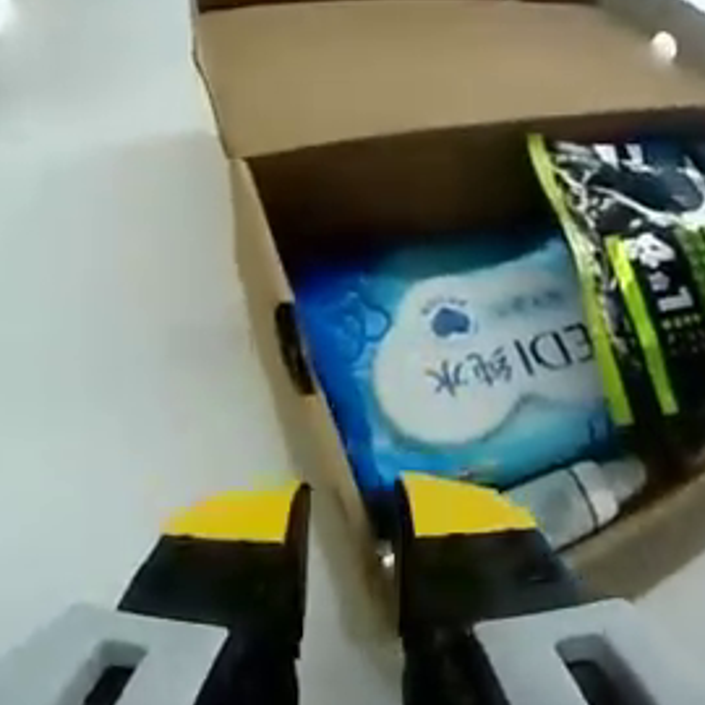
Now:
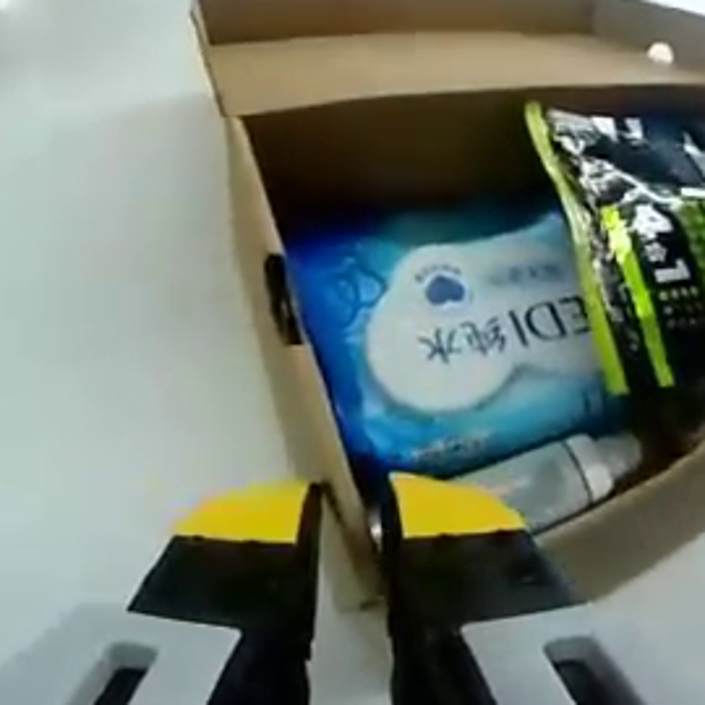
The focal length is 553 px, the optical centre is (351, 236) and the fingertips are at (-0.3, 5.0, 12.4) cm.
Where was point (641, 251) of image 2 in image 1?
[644, 281]
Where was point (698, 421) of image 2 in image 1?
[701, 443]
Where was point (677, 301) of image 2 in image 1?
[680, 329]
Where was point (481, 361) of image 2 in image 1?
[488, 392]
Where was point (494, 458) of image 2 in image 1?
[502, 486]
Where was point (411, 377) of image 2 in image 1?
[419, 410]
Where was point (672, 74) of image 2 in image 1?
[673, 93]
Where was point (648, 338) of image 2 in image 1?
[652, 366]
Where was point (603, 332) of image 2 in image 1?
[607, 361]
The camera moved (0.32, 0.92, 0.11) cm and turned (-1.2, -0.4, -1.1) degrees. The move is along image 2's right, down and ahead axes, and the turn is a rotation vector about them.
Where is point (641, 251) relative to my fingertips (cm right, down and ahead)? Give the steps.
In image 1: (644, 281)
Lens distortion: too large to triangulate
Estimated depth ≈ 18.4 cm
Right of the camera ≈ 10.7 cm
Down from the camera ≈ 0.6 cm
From the fingertips = (right, down, depth) - fingertips = (10.7, 0.6, 18.4) - (-0.3, 5.0, 12.4) = (11.0, -4.4, 6.0) cm
Between the fingers? no
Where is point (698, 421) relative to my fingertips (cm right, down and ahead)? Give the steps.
In image 1: (701, 443)
Lens distortion: too large to triangulate
Estimated depth ≈ 18.3 cm
Right of the camera ≈ 14.1 cm
Down from the camera ≈ 7.5 cm
From the fingertips = (right, down, depth) - fingertips = (14.1, 7.5, 18.3) - (-0.3, 5.0, 12.4) = (14.4, 2.5, 5.9) cm
Between the fingers? no
